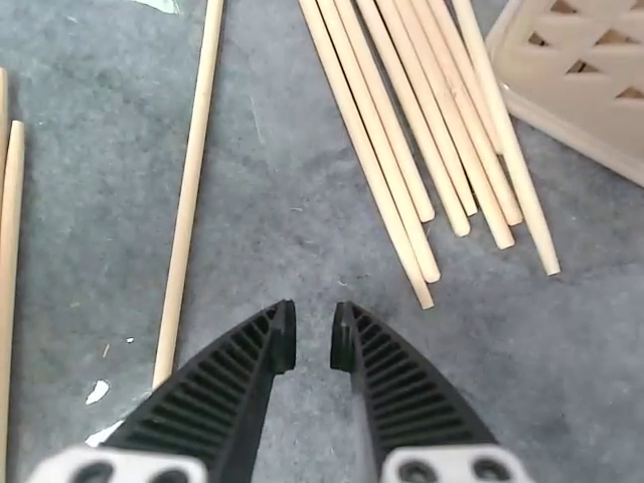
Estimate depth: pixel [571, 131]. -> The camera is 16 cm from pixel [571, 131].
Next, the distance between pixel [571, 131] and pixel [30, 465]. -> 23 cm or so.
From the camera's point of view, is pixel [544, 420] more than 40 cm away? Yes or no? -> no
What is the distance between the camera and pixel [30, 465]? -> Around 16 cm.
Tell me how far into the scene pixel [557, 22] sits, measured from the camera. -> About 12 cm from the camera.
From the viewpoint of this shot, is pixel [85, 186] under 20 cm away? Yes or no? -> yes
